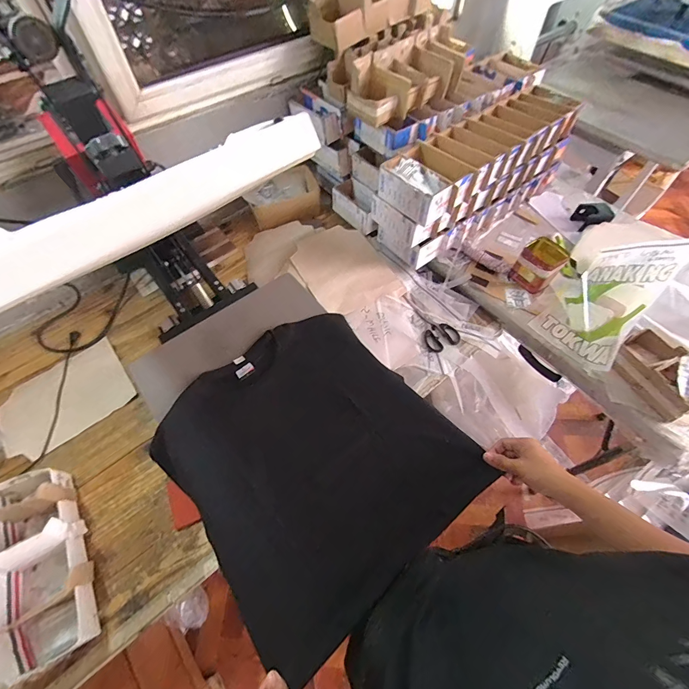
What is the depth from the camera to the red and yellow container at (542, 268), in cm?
87.5
